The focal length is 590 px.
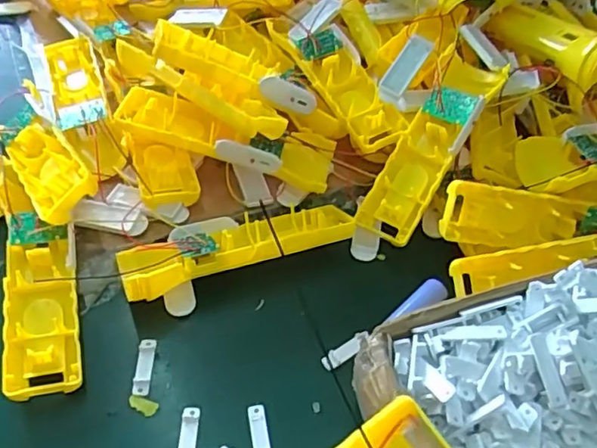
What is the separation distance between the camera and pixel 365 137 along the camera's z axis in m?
0.450

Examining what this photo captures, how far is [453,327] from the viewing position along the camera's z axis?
12.75 inches

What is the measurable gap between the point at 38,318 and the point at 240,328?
12.7 cm

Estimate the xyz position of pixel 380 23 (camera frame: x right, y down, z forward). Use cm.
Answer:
(7.2, -17.7, 52.1)

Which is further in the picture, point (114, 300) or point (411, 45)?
point (411, 45)

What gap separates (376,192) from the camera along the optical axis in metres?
0.440

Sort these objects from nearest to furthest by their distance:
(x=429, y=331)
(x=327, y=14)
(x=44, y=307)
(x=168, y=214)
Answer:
(x=429, y=331) → (x=44, y=307) → (x=168, y=214) → (x=327, y=14)

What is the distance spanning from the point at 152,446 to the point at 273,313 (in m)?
0.115

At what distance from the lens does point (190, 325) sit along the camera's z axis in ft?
1.293

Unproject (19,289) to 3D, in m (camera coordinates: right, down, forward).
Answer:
(-0.179, 0.042, 0.378)

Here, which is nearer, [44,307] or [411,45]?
[44,307]

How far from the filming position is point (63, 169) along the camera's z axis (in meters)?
0.403

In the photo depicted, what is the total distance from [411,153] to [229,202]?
143 millimetres

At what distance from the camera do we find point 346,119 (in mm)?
463

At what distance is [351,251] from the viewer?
444mm

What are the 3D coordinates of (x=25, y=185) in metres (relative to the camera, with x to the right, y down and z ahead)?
(-0.192, -0.027, 0.415)

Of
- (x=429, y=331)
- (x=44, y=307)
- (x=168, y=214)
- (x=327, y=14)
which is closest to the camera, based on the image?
(x=429, y=331)

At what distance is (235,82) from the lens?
44.3 cm

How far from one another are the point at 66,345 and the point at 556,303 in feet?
0.949

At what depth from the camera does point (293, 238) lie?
409 millimetres

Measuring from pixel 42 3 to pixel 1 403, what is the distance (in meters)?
0.431

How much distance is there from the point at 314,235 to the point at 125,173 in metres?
0.154
